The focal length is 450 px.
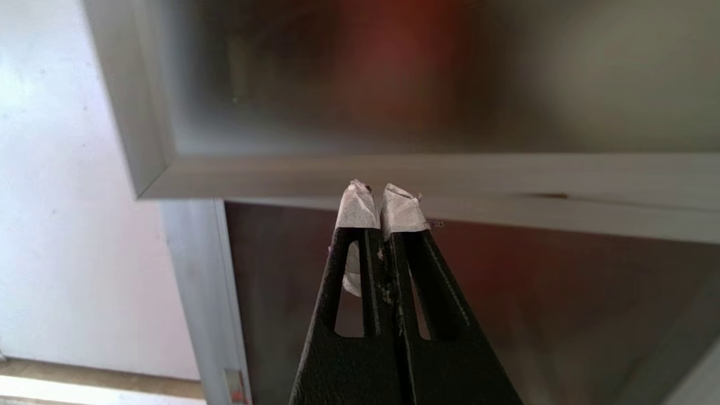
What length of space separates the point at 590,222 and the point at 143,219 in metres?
0.669

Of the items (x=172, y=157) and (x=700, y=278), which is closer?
(x=172, y=157)

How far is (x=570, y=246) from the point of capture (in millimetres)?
442

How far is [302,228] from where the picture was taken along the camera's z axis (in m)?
0.453

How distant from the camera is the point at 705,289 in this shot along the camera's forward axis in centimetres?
46.3

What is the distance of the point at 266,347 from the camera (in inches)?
22.29

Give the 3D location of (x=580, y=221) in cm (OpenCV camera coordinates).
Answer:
(20.3, 1.8, 41.9)

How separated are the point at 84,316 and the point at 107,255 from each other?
0.220 metres

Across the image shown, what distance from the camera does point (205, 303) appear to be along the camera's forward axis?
1.717 ft

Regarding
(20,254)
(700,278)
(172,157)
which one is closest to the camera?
(172,157)

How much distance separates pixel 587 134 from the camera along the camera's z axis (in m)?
0.407

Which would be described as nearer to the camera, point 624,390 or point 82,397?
point 624,390

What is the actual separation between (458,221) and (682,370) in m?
0.367

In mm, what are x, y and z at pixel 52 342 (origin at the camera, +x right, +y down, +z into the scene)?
(-715, 325, 983)

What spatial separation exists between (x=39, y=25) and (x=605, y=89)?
672mm

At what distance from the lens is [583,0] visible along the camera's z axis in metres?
0.359

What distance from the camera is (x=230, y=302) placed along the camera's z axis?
0.521 m
